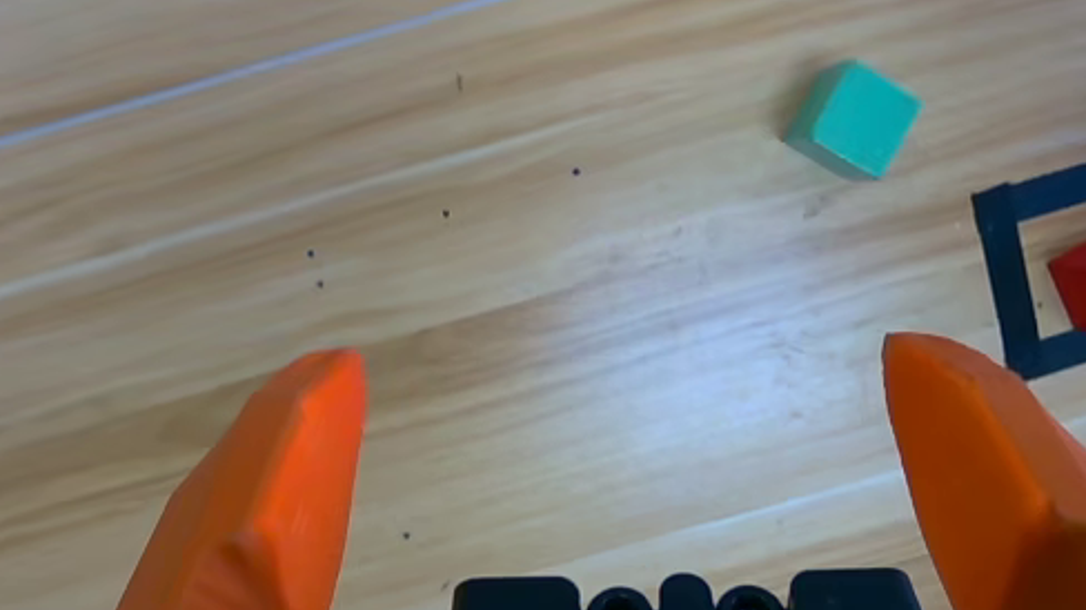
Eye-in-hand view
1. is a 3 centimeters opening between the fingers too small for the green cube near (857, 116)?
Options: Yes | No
Yes
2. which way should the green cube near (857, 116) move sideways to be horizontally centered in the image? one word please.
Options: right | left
left
